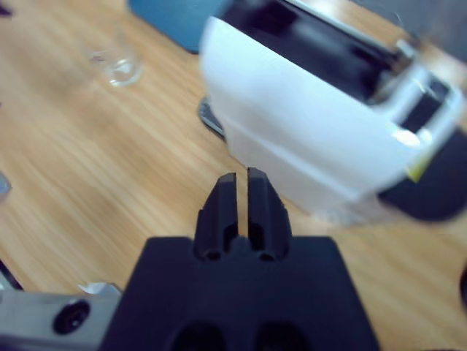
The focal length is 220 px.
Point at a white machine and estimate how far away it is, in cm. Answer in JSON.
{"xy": [334, 112], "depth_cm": 15.6}
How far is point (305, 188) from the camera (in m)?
0.258
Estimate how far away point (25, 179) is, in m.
0.382
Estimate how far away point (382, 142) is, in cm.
14.9
